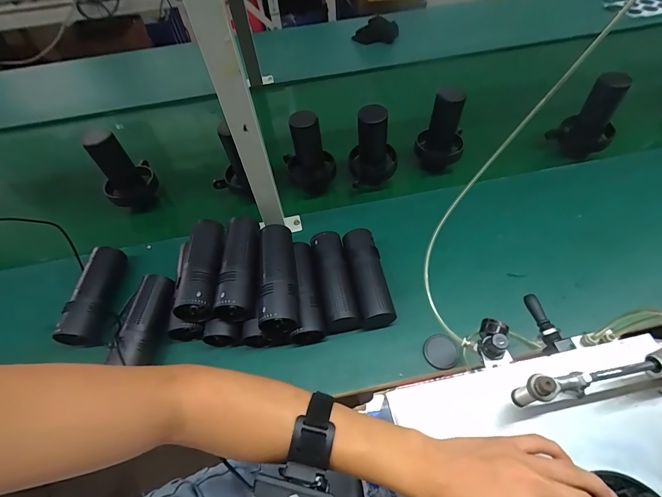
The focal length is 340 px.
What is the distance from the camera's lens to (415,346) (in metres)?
0.526

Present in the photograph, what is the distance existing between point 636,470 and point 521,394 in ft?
0.347

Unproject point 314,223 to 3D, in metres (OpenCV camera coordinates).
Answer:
(-0.033, -0.051, 0.675)

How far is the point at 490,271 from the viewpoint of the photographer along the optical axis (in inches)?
23.42

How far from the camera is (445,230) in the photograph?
60.8cm

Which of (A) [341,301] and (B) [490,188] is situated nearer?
(A) [341,301]

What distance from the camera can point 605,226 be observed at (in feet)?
2.080

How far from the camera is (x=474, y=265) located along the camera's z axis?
1.968 ft

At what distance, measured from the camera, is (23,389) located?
21.7 cm

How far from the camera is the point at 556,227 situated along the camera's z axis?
24.97 inches

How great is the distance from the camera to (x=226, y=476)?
1.461 feet

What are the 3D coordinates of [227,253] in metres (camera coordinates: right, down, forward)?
(-0.157, 0.008, 0.514)

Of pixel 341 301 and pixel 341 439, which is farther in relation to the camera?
pixel 341 301

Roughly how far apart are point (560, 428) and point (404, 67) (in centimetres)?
107.6

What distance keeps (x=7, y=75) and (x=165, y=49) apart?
3.121 feet

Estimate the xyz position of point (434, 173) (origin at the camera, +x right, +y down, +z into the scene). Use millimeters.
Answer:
(228, -166, 742)

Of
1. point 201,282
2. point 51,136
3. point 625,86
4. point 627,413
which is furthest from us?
point 51,136

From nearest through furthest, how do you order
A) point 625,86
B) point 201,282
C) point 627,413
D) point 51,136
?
point 627,413 < point 201,282 < point 625,86 < point 51,136

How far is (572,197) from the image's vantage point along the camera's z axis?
0.665 meters

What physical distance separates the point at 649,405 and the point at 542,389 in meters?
0.144

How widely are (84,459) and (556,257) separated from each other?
2.287 ft

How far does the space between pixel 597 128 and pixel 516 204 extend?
0.259 metres

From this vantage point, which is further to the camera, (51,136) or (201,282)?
(51,136)
